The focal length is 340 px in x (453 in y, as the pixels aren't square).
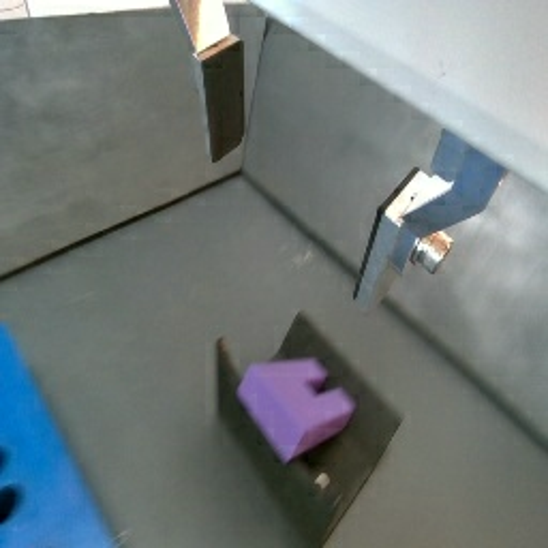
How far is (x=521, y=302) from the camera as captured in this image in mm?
342

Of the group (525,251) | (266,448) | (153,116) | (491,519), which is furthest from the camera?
(153,116)

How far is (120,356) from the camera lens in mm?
331

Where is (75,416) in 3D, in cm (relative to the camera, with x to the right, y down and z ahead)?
(-16.7, 9.2, 29.0)

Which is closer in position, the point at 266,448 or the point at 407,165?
the point at 266,448

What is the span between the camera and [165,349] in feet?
1.119

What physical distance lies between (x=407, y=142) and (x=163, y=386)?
0.366m

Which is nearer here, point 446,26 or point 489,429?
point 446,26

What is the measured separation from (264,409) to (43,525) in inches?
5.54

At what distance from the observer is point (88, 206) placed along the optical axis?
422 millimetres

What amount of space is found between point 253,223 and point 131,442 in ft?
0.906

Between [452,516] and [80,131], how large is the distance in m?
0.503

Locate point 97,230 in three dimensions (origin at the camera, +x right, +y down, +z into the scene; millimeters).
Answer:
(-218, -44, 427)

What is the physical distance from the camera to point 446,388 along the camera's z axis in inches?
13.57

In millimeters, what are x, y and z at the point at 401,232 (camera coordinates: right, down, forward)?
(41, -10, 102)

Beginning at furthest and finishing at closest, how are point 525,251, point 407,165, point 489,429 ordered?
1. point 407,165
2. point 525,251
3. point 489,429

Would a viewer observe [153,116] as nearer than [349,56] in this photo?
No

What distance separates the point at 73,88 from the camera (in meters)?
0.416

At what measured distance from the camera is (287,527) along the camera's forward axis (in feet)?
0.837

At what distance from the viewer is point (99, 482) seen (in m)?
0.261

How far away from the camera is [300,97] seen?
0.524 metres

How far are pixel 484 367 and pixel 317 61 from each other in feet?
1.309

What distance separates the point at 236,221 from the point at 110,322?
20.1 centimetres
